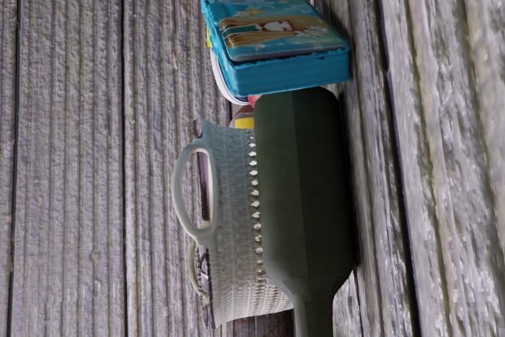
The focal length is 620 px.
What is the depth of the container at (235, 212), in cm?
64.2
